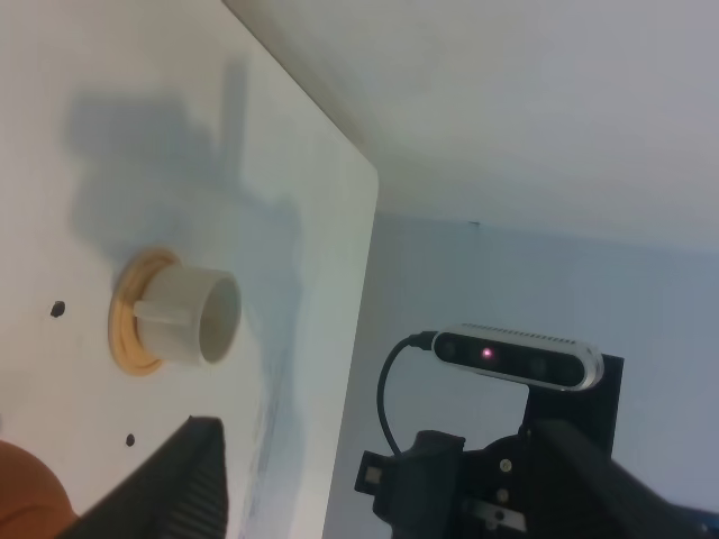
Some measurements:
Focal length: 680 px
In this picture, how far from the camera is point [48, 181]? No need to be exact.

27cm

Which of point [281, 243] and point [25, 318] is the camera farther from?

Point [281, 243]

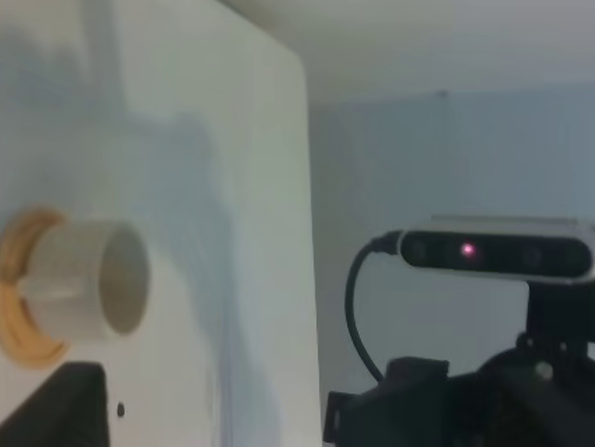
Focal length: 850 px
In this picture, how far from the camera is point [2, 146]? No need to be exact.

34cm

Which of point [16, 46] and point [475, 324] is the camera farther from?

Point [475, 324]

